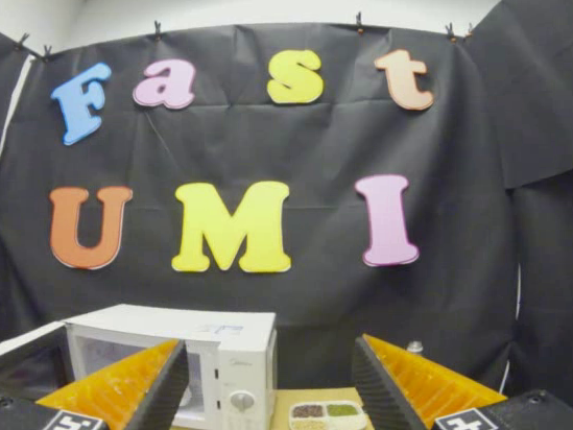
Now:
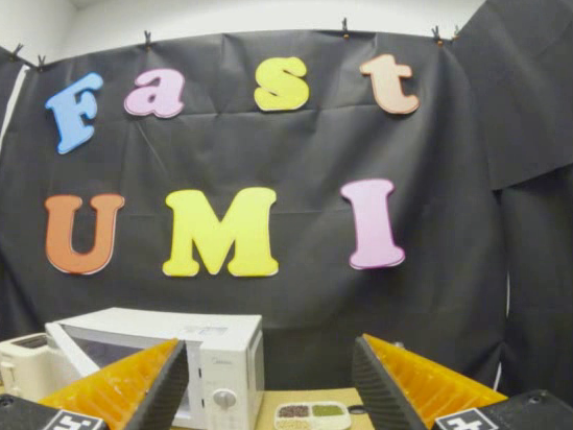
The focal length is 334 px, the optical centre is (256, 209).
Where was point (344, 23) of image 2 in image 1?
[359, 17]
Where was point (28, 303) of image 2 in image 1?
[32, 298]
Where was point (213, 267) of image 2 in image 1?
[224, 263]
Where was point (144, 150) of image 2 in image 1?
[153, 142]
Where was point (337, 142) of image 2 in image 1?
[351, 137]
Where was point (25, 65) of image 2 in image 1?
[31, 55]
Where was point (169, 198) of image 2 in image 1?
[179, 192]
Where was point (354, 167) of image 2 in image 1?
[368, 162]
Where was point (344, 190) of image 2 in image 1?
[359, 186]
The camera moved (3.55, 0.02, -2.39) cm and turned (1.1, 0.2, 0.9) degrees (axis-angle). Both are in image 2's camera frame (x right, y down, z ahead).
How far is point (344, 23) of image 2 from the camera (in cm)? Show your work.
Match in image 1: (359, 17)
Lens distortion: too large to triangulate
Estimated depth: about 113.9 cm
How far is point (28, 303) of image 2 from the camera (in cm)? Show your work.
Match in image 1: (32, 298)
Lens distortion: too large to triangulate
Estimated depth: about 97.7 cm
